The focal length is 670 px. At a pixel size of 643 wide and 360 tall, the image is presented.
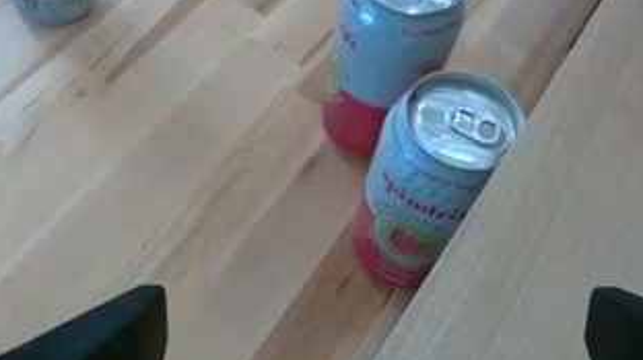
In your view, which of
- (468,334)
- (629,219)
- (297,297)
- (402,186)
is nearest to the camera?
(468,334)

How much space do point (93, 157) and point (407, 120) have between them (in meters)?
0.206

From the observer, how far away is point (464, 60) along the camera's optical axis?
1.577 feet

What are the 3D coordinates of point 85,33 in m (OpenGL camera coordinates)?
(-0.158, 0.098, -0.451)

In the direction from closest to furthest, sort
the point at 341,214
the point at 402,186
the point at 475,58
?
the point at 402,186, the point at 341,214, the point at 475,58

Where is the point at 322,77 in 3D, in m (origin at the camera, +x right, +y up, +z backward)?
(0.001, 0.069, -0.456)

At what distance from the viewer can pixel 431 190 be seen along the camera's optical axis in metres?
0.289

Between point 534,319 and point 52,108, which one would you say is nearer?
point 534,319

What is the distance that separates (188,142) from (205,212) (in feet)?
0.166

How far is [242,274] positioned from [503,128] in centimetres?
16.6

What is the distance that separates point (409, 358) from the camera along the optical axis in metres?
0.206

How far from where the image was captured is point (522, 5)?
1.703 ft

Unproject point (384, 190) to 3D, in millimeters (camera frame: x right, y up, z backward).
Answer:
(29, -5, -312)

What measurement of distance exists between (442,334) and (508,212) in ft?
0.179

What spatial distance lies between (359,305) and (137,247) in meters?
0.129

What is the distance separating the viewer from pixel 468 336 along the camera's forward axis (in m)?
0.213

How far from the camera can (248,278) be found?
0.372m

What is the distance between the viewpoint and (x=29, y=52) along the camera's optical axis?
438 millimetres

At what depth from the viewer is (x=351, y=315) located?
36.7 centimetres

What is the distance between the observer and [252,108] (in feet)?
1.427

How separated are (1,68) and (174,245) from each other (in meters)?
0.171

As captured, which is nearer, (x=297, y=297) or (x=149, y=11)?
(x=297, y=297)

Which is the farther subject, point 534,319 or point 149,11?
point 149,11
